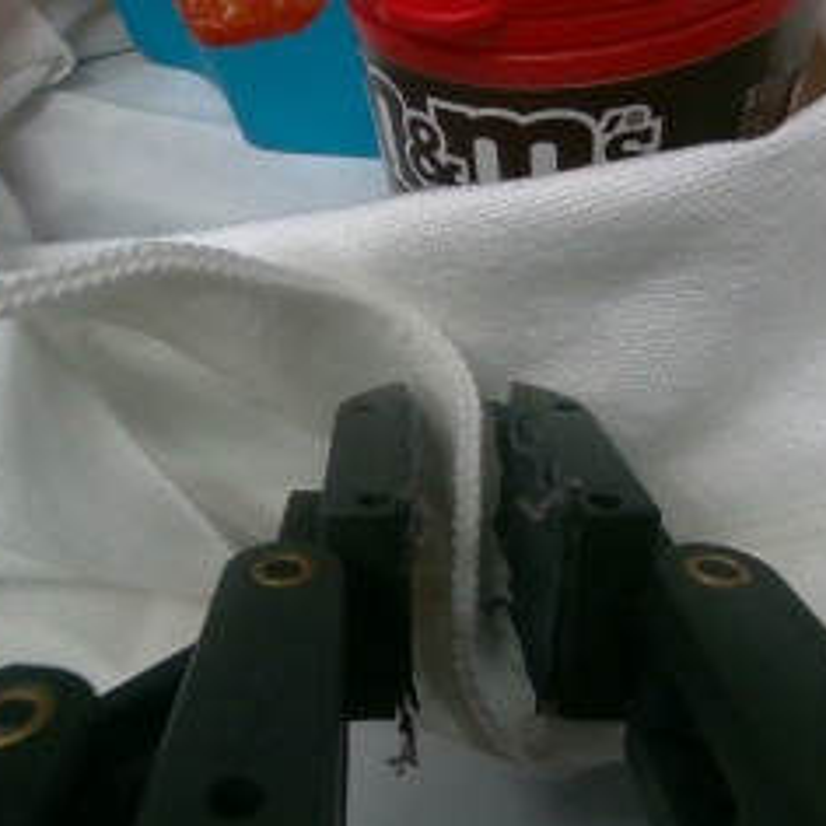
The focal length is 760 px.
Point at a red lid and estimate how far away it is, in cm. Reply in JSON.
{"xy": [477, 43], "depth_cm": 8.7}
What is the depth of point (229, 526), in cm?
10.9
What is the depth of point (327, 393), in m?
0.099
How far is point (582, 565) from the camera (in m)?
0.073
